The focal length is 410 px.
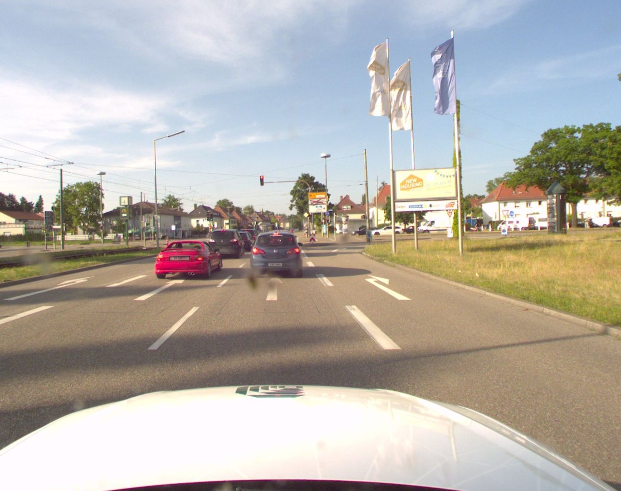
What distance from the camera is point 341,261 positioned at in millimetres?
19761

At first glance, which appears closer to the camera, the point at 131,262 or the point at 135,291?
the point at 135,291

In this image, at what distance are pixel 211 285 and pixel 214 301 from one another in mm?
2830

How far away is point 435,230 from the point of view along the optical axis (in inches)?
2474

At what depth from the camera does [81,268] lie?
1528cm

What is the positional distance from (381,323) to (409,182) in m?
15.9

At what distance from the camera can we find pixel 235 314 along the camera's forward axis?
7.40 m

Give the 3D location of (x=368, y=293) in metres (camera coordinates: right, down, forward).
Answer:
(1.32, 1.11, 10.10)

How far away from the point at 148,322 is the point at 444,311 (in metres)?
5.29

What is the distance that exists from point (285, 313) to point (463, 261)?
503 inches

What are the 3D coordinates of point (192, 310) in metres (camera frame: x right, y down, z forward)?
(-2.30, 1.22, 7.73)

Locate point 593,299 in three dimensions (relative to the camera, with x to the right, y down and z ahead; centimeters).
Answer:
(519, 96, 838)

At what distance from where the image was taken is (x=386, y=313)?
25.2 ft

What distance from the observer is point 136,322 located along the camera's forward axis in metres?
6.64

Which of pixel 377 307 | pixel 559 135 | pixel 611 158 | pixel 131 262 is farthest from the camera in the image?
pixel 559 135

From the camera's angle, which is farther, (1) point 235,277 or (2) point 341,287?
(1) point 235,277

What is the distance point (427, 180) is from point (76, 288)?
1698 cm

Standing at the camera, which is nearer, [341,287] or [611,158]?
[341,287]

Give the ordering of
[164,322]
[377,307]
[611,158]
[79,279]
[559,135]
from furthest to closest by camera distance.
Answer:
1. [559,135]
2. [611,158]
3. [79,279]
4. [377,307]
5. [164,322]

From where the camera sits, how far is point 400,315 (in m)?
7.59

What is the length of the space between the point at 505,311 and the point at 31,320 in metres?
8.41

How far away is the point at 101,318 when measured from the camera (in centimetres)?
689

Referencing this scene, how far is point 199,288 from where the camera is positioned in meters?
10.6
